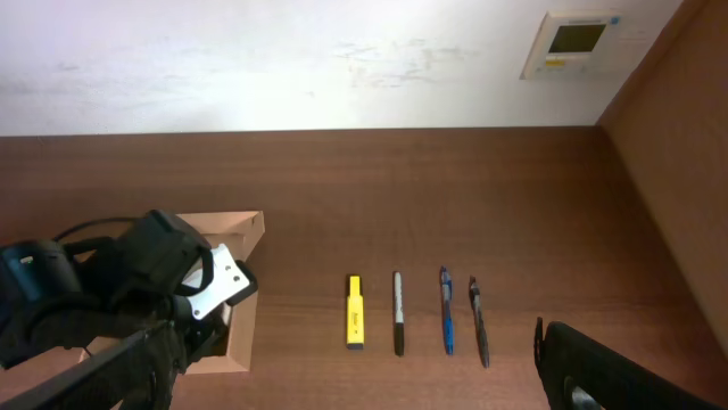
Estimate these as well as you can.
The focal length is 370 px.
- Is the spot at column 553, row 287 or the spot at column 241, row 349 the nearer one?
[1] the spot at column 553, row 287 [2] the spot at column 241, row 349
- [2] the spot at column 241, row 349
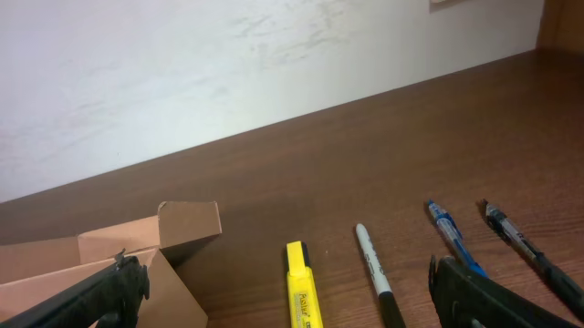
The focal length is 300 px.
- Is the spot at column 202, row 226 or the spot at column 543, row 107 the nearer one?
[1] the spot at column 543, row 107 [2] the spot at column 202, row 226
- [2] the spot at column 202, row 226
